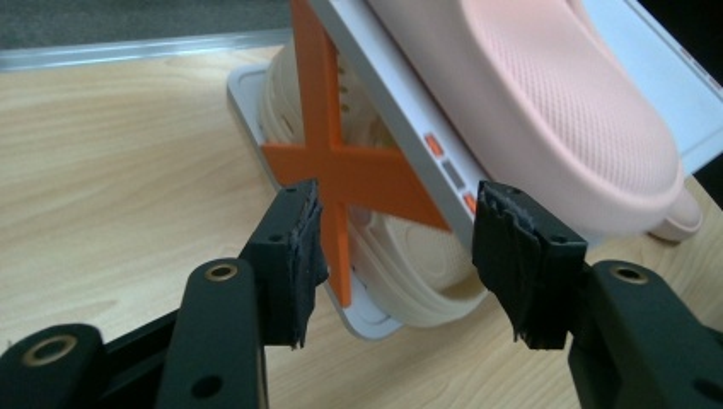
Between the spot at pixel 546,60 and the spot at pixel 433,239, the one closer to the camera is the spot at pixel 546,60.
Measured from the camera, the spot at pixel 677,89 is 22.5 cm away.
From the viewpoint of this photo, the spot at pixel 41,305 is 21.8 cm away.
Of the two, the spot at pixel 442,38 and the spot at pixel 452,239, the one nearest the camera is the spot at pixel 442,38.
